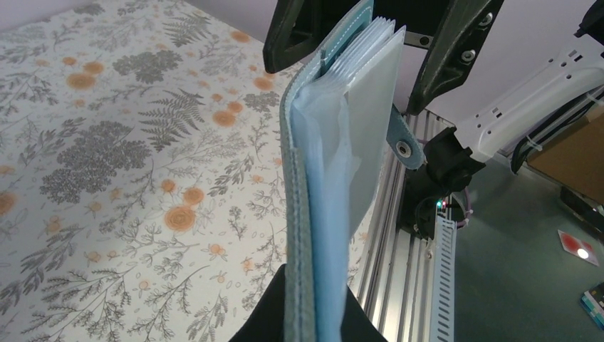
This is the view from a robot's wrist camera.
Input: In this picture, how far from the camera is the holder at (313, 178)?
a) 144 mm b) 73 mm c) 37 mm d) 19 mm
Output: b
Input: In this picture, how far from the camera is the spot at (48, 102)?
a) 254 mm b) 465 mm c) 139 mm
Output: b
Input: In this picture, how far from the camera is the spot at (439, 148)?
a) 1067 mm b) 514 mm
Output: b
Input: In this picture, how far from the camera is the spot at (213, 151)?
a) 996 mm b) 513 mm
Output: b
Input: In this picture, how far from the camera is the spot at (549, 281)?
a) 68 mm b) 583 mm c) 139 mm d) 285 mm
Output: b
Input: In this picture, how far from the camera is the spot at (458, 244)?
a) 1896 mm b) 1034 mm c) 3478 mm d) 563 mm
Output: d
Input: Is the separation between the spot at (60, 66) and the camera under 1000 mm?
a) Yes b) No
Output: a
